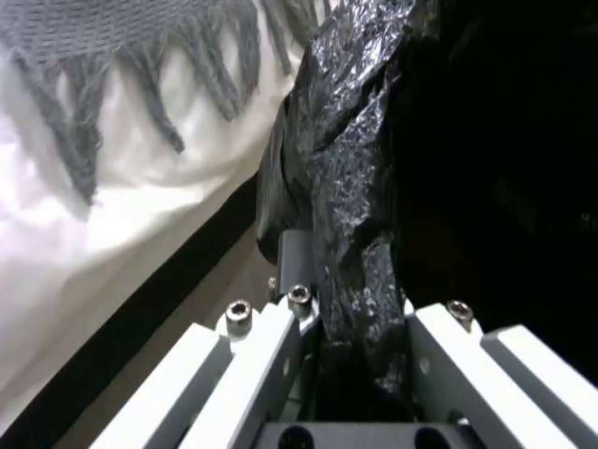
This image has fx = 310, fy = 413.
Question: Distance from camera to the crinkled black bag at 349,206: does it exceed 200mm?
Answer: no

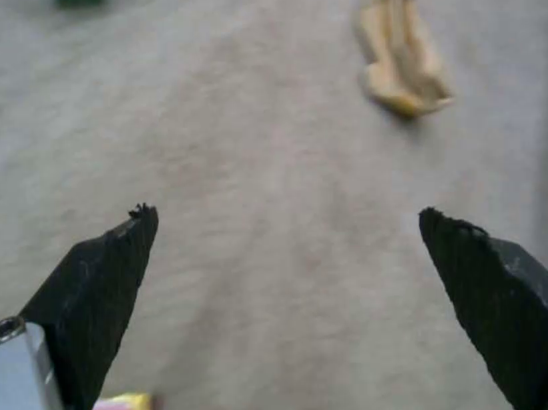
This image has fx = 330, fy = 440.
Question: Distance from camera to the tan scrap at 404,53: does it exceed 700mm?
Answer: no

